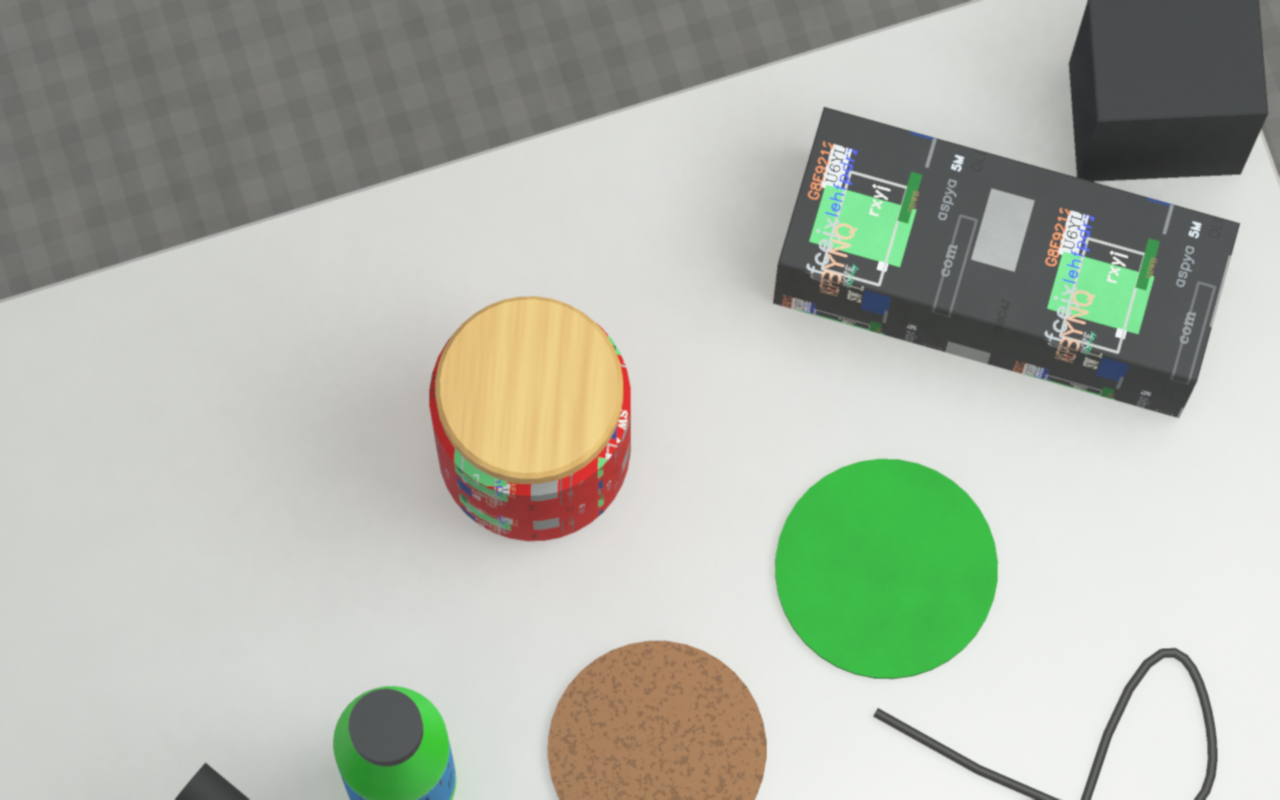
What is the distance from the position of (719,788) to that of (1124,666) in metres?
0.186

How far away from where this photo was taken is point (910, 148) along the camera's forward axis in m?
2.140

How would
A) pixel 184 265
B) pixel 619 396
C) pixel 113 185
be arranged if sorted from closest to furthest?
pixel 619 396
pixel 184 265
pixel 113 185

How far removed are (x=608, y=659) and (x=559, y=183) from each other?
0.714 feet

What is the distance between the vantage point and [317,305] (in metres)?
2.198

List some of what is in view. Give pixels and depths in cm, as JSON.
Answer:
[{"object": "coaster", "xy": [886, 568], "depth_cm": 216.7}, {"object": "jar", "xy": [531, 418], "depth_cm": 206.0}]

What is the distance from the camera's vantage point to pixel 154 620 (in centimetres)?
216.5

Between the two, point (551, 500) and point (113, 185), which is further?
point (113, 185)

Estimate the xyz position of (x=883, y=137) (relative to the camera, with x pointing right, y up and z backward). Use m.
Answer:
(0.105, 0.114, -2.141)

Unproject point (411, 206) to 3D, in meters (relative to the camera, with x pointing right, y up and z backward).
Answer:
(-0.102, 0.086, -2.208)

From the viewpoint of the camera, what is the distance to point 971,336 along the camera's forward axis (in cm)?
215.3

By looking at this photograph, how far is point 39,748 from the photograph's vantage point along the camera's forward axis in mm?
2152

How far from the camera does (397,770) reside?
202.4cm

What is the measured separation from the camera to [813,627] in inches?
85.09

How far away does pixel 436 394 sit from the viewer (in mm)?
2064

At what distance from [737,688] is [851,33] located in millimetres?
1020

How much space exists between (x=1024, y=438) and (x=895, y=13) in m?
0.960

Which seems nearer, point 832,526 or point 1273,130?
point 832,526
